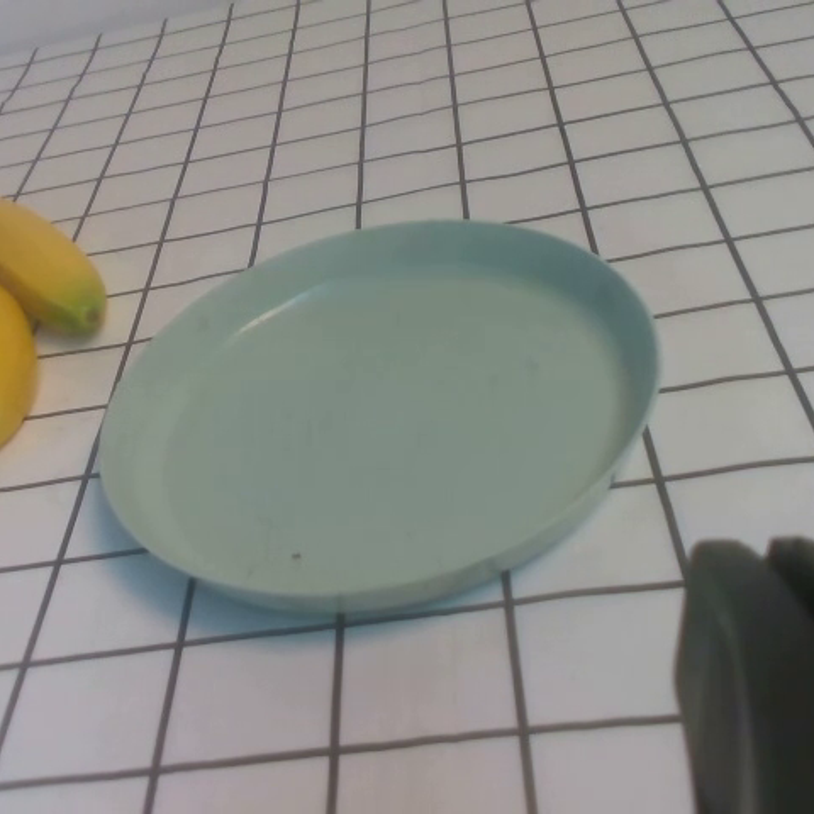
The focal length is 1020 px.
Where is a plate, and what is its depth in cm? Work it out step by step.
Location: (389, 411)
Edge pixels: (104, 487), (657, 349)
Apparent size = √((657 − 104)² + (487 − 349)²) = 570 px
Actual size ≈ 18.0 cm
Depth = focal length × actual size / apparent size = 1020 × 18.0 / 570 = 32.2 cm
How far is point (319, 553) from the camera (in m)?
0.301
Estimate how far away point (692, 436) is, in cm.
30.9
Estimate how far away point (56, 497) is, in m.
0.349
